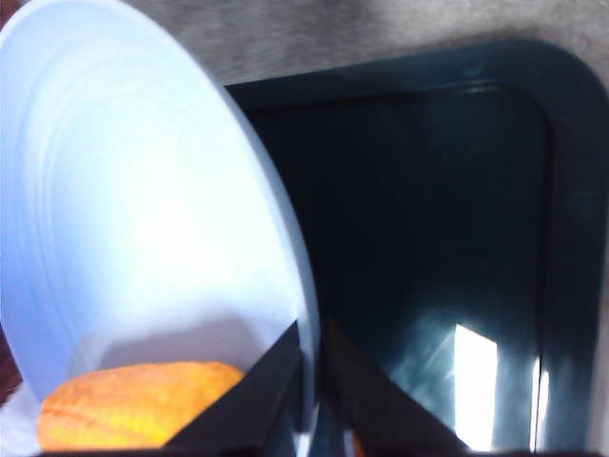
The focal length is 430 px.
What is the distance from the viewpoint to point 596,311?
10.3 cm

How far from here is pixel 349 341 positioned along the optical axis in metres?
0.103

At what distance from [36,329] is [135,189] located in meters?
0.105

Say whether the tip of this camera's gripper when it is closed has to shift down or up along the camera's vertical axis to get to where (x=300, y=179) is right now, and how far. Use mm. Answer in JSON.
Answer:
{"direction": "up", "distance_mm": 46}

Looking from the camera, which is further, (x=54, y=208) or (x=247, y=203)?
(x=54, y=208)

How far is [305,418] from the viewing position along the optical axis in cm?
10.3

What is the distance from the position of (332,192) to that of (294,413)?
0.236 feet

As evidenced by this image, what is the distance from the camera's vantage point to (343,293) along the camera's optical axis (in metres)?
0.146

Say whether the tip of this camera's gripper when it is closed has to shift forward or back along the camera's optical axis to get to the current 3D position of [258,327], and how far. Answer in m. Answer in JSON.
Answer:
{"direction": "forward", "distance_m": 0.019}

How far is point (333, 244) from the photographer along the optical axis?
0.144 meters

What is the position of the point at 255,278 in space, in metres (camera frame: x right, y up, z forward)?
(-0.018, -0.017, 0.139)

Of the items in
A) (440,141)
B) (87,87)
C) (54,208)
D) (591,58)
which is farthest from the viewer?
(54,208)

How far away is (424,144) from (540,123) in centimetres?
2.9

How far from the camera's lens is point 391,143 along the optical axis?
5.02 inches

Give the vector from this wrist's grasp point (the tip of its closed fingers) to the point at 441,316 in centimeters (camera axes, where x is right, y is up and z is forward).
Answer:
(3.7, 0.3, 0.5)

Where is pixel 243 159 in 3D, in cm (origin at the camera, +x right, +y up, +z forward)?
(-1.6, 1.6, 9.9)

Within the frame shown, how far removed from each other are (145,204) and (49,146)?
0.178ft

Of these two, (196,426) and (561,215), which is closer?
(196,426)

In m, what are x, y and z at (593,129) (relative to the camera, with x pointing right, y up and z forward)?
(0.063, 0.022, 0.096)

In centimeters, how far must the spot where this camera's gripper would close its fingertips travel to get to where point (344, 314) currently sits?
2.6

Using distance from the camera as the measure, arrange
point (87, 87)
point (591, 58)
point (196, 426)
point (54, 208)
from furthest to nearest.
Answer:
point (54, 208) → point (87, 87) → point (591, 58) → point (196, 426)

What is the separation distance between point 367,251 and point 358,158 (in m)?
0.030

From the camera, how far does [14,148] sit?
0.189 m

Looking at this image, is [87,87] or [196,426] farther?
[87,87]

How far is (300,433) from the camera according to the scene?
0.330 ft

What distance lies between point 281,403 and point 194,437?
1.6 centimetres

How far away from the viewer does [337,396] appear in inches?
3.47
